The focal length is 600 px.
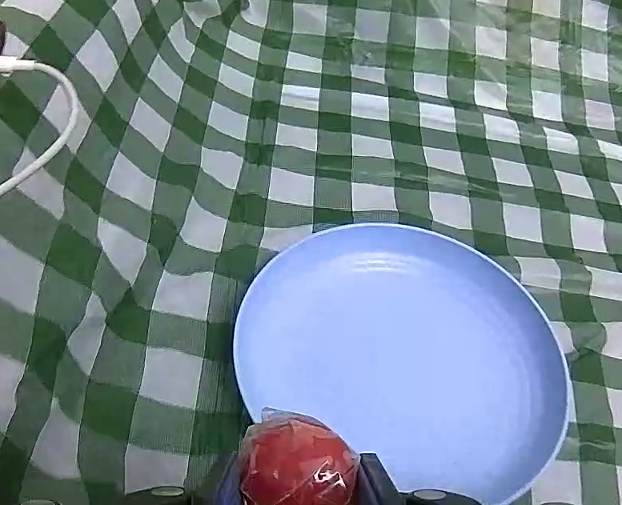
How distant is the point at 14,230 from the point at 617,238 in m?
0.438

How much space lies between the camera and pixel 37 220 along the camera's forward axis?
0.850 feet

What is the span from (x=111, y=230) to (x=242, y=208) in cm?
11.5

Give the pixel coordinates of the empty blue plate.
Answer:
[423, 317]

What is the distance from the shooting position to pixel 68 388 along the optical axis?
251 mm

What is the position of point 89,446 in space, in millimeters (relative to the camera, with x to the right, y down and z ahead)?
(-105, 89, 255)

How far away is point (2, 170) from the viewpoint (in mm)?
250

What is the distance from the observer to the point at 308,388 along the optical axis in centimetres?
32.1

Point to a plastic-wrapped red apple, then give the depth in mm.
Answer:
[299,474], 129 mm

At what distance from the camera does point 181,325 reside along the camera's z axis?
0.331 m

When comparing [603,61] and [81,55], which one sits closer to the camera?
[81,55]

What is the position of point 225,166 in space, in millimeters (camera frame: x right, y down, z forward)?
(-61, -63, 423)

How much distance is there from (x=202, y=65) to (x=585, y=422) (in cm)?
39.6

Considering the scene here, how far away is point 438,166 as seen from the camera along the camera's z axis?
475 millimetres

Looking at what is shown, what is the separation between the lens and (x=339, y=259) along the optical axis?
0.378 metres

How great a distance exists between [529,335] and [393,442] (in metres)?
0.115

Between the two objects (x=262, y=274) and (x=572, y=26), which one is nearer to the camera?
(x=262, y=274)

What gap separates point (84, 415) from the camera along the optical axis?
0.858ft

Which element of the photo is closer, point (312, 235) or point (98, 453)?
point (98, 453)
